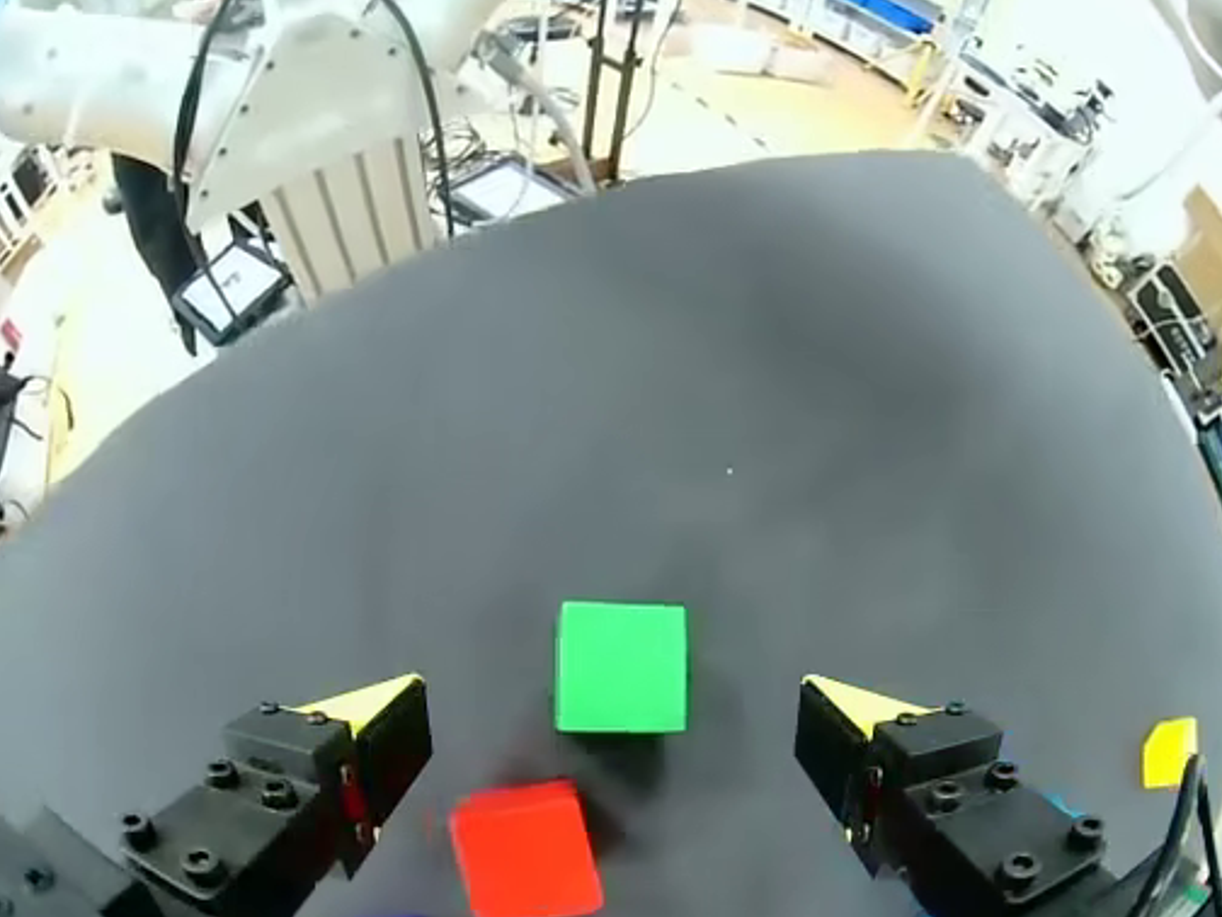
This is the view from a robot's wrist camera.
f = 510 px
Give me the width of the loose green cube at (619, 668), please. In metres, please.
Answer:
about 0.030 m
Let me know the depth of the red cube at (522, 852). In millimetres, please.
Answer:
about 93 mm
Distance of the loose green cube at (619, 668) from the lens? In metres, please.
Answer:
about 0.112 m
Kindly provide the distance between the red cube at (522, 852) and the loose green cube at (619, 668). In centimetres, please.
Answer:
about 5.0 cm
